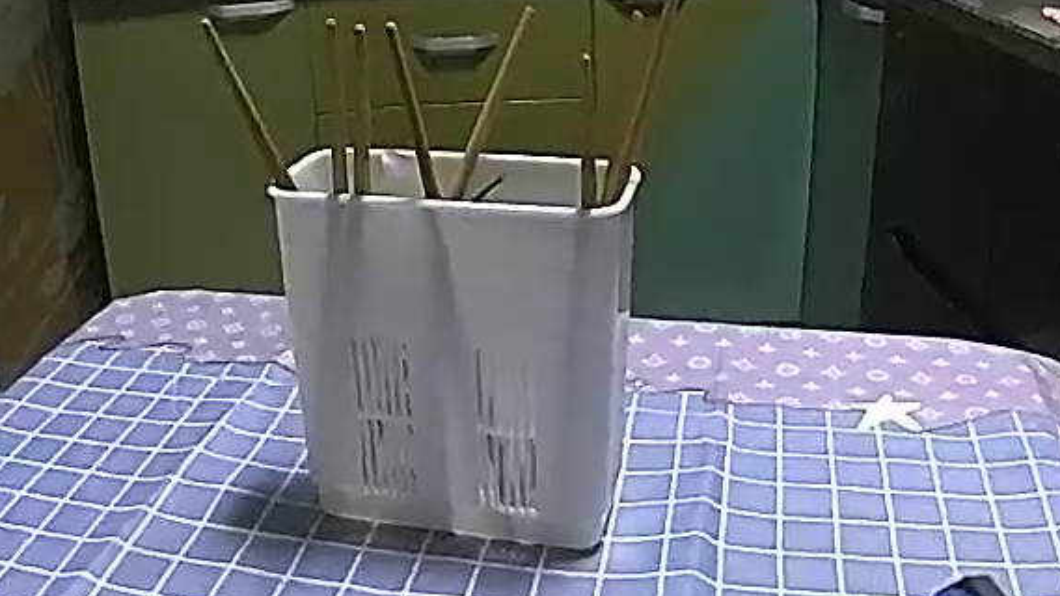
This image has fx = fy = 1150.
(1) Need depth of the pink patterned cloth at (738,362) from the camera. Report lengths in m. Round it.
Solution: About 0.63 m.
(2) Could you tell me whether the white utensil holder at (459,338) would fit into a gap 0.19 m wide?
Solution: yes
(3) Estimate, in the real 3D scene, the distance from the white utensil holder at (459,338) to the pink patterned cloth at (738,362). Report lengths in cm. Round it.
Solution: Estimated: 24 cm.
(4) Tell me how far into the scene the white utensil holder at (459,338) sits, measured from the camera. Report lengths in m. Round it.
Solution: Depth: 0.46 m.
